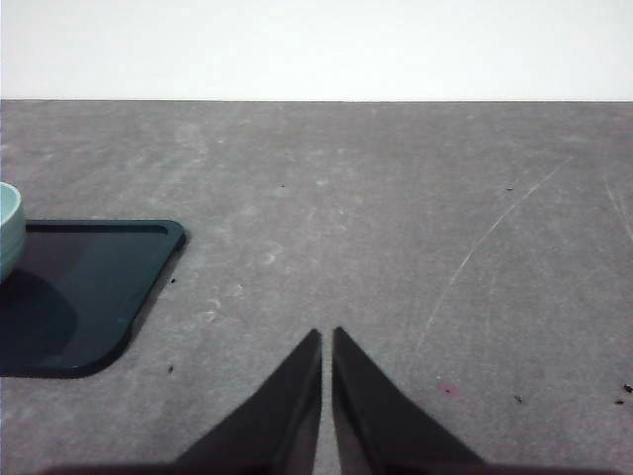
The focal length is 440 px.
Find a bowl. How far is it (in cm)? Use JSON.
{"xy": [9, 228], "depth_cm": 29.1}
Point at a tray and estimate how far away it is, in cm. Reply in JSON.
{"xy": [90, 287], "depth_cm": 31.8}
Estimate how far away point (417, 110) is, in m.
0.643
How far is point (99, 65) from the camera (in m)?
0.682
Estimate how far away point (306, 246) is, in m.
0.363
